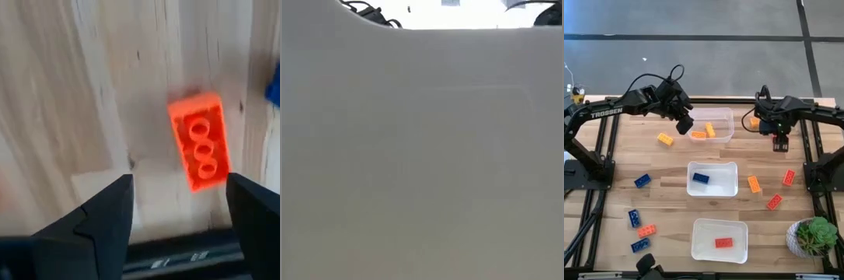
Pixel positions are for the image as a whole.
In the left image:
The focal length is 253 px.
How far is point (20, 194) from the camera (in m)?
0.191
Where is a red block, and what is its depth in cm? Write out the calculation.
Position in the image: (201, 147)
Edges: (192, 96), (216, 184)
Size in the image = sqrt((216 - 192)^2 + (184 - 96)^2) = 91 px
Physical size ≈ 6.6 cm
Depth = focal length * physical size / size in the image = 253 * 6.6 / 91 = 18.3 cm
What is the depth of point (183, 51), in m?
0.157
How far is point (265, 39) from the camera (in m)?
0.160
